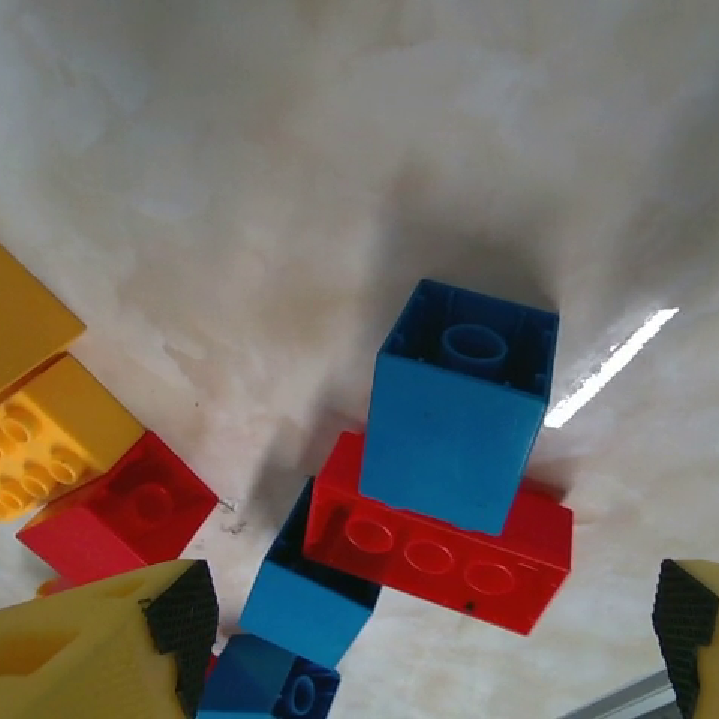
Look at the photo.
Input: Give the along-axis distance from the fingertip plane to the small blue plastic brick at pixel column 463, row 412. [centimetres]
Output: 2.5 centimetres.
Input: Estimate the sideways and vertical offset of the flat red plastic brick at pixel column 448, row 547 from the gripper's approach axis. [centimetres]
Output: Right 0.3 centimetres / down 3.0 centimetres.
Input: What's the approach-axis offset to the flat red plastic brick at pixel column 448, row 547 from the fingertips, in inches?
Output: 1.6 inches.
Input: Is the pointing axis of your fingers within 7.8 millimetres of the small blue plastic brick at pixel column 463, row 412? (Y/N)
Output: N.
